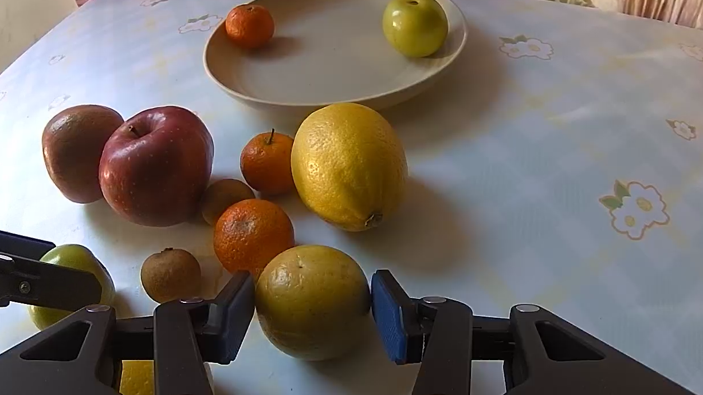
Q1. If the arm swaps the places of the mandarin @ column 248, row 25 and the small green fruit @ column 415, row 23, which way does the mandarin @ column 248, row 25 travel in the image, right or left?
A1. right

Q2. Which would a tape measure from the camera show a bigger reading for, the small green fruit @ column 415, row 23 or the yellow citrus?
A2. the small green fruit

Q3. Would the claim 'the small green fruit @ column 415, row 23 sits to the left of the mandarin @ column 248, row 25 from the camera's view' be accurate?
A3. no

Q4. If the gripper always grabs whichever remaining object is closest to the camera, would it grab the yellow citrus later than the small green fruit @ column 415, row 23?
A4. no

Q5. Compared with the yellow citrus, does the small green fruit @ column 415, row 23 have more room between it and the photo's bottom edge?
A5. yes

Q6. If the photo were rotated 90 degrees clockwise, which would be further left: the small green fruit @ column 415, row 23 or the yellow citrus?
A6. the yellow citrus

